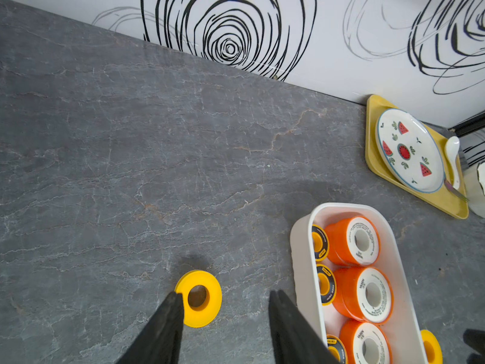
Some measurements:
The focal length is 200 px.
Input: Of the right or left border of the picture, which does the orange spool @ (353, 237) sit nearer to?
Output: right
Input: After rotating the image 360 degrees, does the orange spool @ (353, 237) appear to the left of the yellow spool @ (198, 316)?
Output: no
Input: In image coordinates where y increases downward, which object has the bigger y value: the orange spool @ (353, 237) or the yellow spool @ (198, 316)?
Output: the yellow spool
